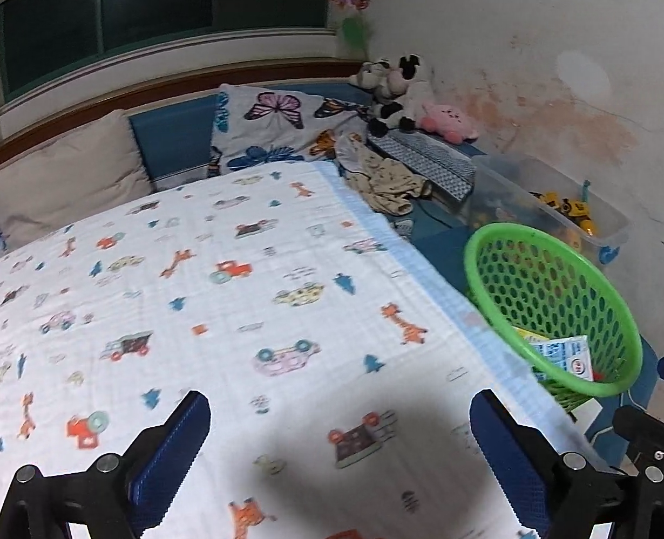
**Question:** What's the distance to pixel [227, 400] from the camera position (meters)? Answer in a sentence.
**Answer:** Pixel [227, 400] is at a depth of 0.228 m.

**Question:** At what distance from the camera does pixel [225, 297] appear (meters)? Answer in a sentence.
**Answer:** Pixel [225, 297] appears at a camera distance of 0.313 m.

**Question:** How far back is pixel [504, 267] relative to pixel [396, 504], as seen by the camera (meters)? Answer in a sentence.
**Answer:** The offset in depth of pixel [504, 267] relative to pixel [396, 504] is 0.274 m.

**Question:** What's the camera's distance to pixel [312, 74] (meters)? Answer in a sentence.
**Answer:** The distance between the camera and pixel [312, 74] comes out to 1.429 m.

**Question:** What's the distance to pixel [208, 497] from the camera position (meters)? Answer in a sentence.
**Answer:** From where the picture was taken, pixel [208, 497] is about 0.168 m away.

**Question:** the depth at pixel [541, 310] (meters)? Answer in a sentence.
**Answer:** The distance between the camera and pixel [541, 310] comes out to 0.453 m.

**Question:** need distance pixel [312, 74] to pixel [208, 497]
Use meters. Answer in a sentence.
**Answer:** The real-world distance between pixel [312, 74] and pixel [208, 497] is approximately 1.676 m.

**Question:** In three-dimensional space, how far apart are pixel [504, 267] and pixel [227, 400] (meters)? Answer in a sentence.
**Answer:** The estimated distance from pixel [227, 400] to pixel [504, 267] is 0.411 m.

